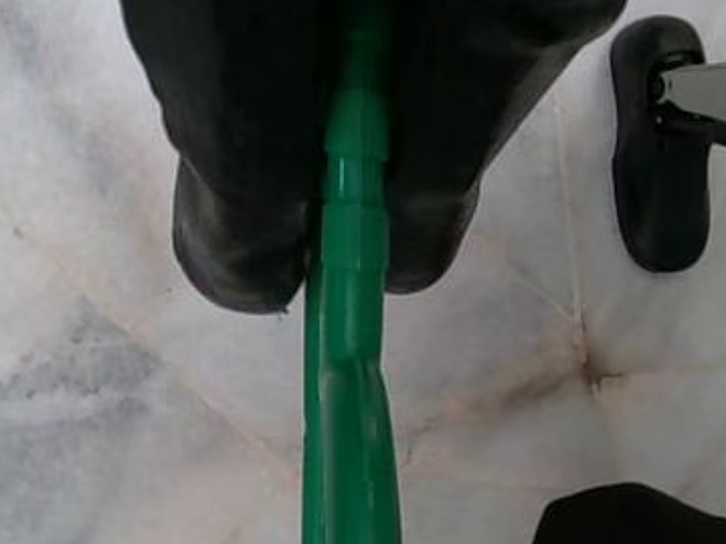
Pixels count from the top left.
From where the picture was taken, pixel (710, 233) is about twenty-six inches away.
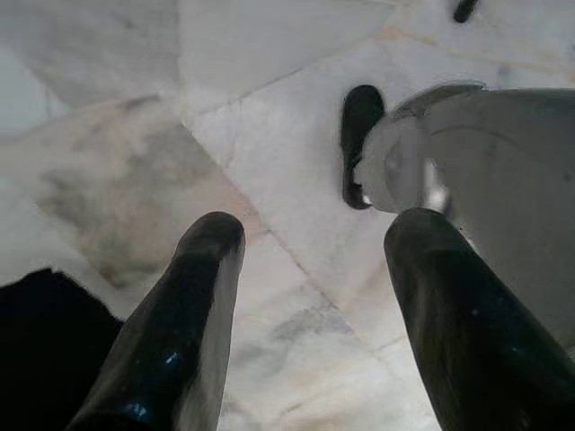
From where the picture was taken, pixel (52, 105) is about twenty-three inches away.
